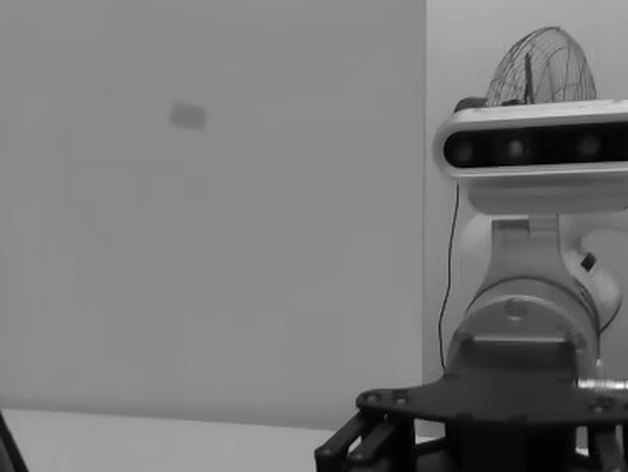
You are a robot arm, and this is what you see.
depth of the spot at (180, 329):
880 mm
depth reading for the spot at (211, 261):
867 mm
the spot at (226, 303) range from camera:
870 mm
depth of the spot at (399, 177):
834 mm
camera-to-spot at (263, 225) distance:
856 mm
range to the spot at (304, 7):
828 mm
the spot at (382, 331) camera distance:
850 mm
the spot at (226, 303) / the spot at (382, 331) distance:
135 mm
